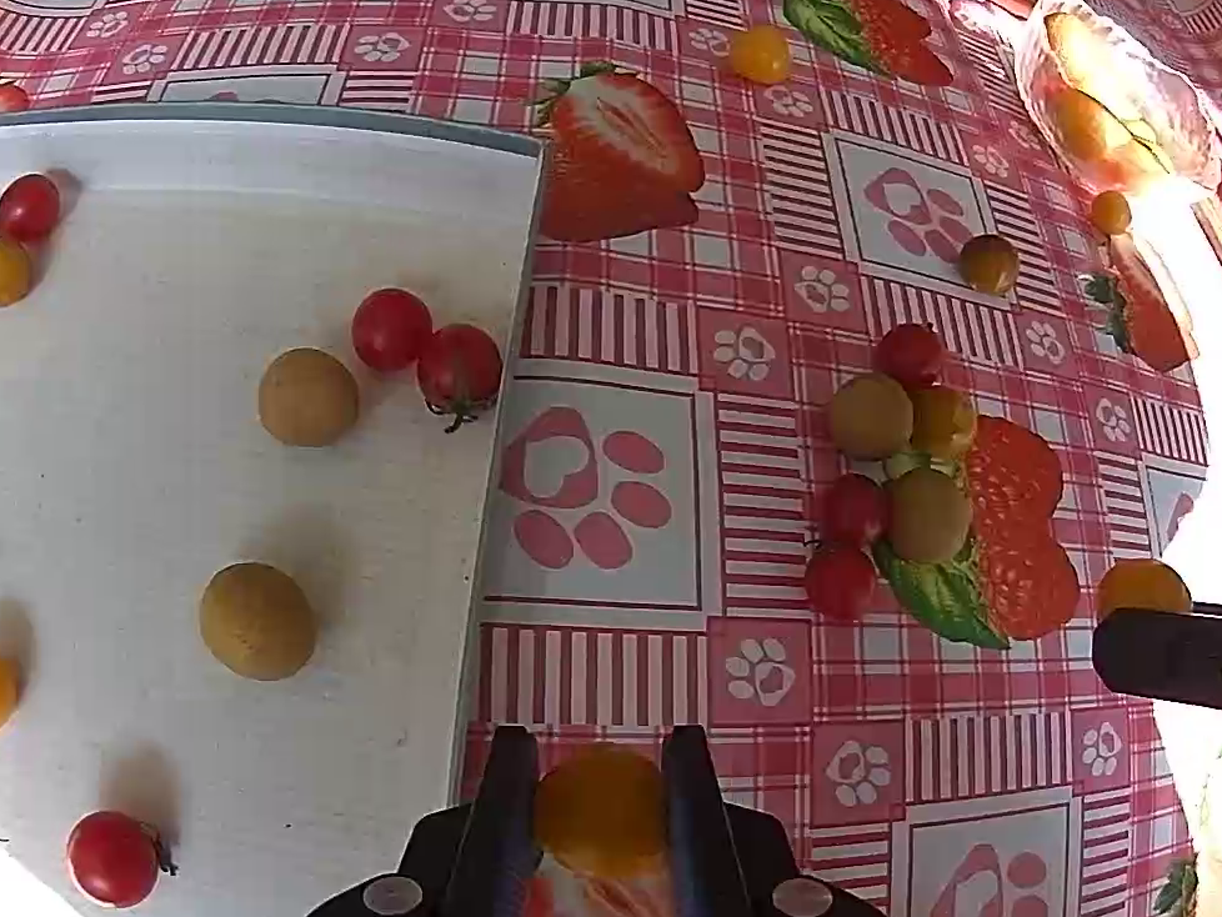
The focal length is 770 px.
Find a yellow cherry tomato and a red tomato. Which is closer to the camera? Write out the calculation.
Yellow cherry tomato: pixel (1138, 581), depth ≈ 15.2 cm
Red tomato: pixel (389, 327), depth ≈ 18.1 cm
Compare the depths: 15.2 < 18.1
Closer to the camera: yellow cherry tomato
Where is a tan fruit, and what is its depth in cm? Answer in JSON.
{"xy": [256, 621], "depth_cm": 15.2}
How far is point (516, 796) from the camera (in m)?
0.102
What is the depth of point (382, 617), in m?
0.179
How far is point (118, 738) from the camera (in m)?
0.158
